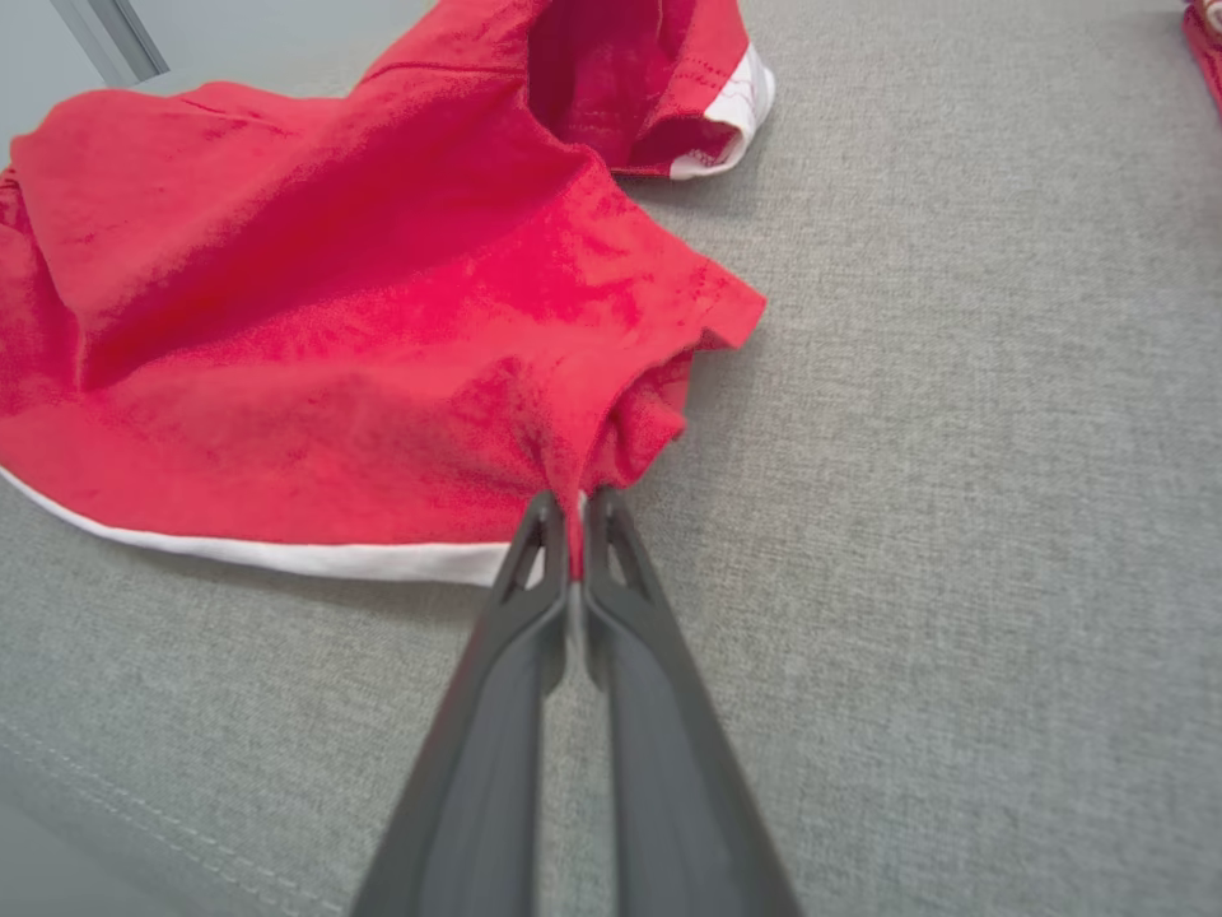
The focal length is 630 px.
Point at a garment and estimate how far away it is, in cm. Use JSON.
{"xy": [312, 322], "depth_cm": 20.2}
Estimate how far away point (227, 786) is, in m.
0.155
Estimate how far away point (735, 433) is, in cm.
15.8
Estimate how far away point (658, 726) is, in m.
0.064
